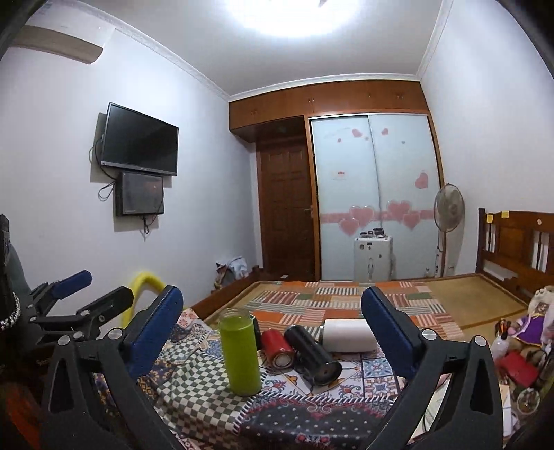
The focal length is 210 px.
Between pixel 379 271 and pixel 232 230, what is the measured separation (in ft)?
5.682

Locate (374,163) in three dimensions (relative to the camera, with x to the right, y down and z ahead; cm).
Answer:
(113.0, -72.2, 205.7)

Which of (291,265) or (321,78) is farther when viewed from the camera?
(291,265)

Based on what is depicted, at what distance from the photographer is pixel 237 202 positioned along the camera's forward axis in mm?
2751

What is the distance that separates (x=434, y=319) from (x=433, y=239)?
5.126 ft

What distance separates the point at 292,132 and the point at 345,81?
104.7 cm

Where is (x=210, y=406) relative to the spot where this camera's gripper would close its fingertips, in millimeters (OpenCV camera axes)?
(-110, 285, 149)

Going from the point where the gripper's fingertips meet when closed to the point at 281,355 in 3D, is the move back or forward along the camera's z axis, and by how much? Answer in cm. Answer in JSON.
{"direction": "forward", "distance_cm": 26.9}

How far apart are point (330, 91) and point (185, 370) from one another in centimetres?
275.3

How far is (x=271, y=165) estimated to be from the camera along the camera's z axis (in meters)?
3.077

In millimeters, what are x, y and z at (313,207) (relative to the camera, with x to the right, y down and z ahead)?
(473, -249, 2341)

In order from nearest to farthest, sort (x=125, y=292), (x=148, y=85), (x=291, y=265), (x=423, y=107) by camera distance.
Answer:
(x=125, y=292)
(x=148, y=85)
(x=423, y=107)
(x=291, y=265)

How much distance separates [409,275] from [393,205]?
800 mm

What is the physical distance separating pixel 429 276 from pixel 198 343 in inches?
95.34

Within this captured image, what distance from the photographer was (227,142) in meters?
2.543

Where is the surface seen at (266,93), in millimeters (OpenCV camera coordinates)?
(-61, -1744, 2361)

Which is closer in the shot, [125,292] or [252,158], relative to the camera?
[125,292]

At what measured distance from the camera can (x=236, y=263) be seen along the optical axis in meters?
2.226

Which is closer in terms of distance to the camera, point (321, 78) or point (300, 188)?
point (321, 78)

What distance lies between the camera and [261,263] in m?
3.265

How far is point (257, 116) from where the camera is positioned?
2.426m

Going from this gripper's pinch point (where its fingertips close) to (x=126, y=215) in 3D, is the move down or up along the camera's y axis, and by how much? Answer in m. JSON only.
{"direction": "up", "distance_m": 0.128}

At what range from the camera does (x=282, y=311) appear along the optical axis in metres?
1.131

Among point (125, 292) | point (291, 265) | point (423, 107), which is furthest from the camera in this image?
point (291, 265)

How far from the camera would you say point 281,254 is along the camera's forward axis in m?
3.131

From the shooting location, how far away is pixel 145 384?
308 millimetres

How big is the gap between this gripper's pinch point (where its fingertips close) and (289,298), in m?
1.242
